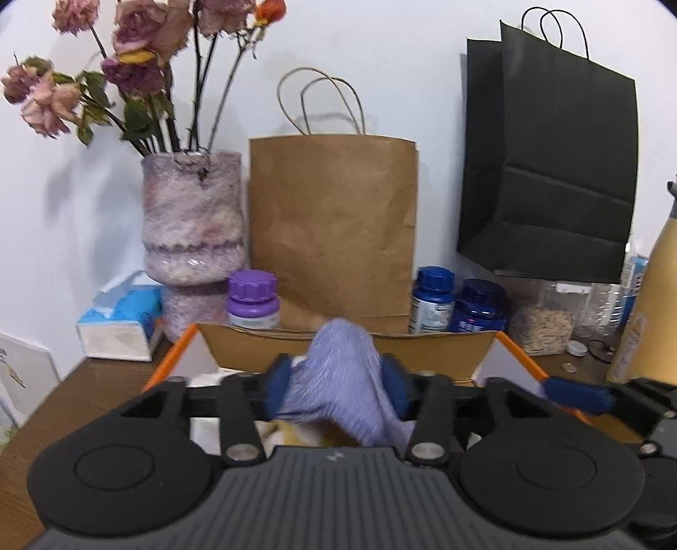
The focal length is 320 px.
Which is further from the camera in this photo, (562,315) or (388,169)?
(562,315)

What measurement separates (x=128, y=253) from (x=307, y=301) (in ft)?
1.047

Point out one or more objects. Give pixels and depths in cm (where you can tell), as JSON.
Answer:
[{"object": "black bag", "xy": [559, 177], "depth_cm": 30.2}, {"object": "mottled pink-and-purple vase", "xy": [191, 220], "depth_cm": 30.3}, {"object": "lilac knitted cloth", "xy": [338, 380]}, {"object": "brown bag", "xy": [332, 232], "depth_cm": 36.0}]

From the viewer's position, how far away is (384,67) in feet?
1.171

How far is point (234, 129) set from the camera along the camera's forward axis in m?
0.383

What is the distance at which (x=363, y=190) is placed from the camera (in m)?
0.345

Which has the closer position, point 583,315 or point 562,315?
point 562,315

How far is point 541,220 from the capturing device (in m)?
0.317

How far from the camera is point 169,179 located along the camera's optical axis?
283 mm

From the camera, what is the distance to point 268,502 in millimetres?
44

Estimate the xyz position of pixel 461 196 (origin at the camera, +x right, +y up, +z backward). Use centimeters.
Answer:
(17.8, 12.2, -41.4)

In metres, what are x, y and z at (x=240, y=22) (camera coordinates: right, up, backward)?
(-0.084, 0.229, -0.198)

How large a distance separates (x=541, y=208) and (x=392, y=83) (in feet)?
0.835

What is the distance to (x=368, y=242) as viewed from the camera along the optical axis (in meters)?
0.360

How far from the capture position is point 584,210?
311mm

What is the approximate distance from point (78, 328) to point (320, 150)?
368 millimetres

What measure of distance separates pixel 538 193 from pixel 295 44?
371 millimetres

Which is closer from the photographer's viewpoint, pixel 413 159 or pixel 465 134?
pixel 413 159
